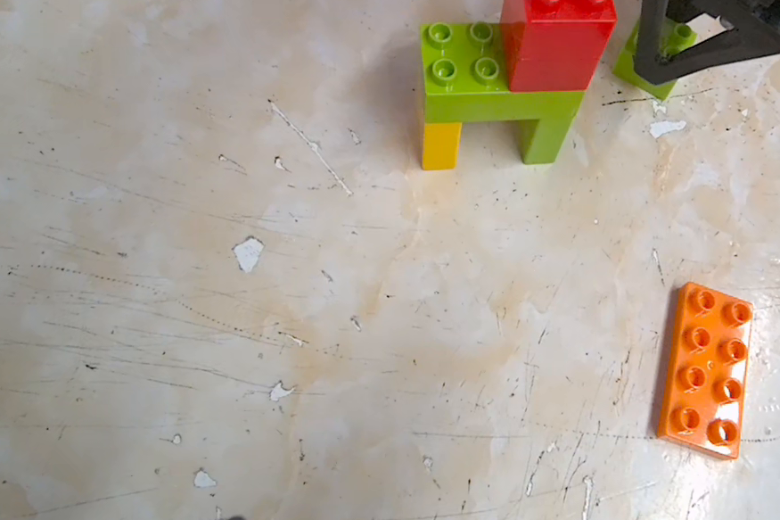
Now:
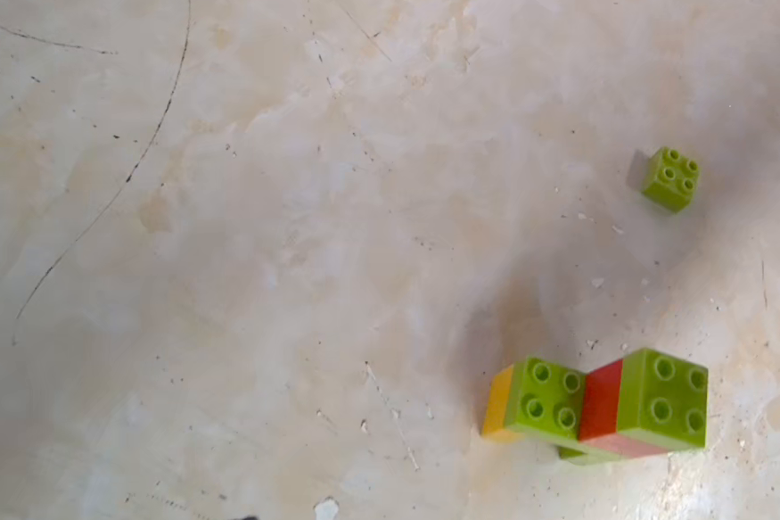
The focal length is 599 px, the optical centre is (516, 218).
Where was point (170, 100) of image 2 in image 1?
out of view
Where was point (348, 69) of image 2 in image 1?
out of view
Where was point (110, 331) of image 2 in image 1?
out of view
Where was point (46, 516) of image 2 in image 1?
out of view
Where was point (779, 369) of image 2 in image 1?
hidden
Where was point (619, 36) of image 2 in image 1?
out of view
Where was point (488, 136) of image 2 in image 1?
out of view
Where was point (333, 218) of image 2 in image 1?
out of view
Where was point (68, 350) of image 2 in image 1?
out of view
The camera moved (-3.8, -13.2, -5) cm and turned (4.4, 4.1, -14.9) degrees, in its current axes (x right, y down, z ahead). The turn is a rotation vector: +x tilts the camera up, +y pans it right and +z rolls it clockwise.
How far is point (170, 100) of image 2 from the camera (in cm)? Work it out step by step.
Match in image 1: out of view, so can't triangulate
Depth by eye ≈ 33.8 cm
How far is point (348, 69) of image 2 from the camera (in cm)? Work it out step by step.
Match in image 1: out of view, so can't triangulate
Depth by eye ≈ 38.5 cm
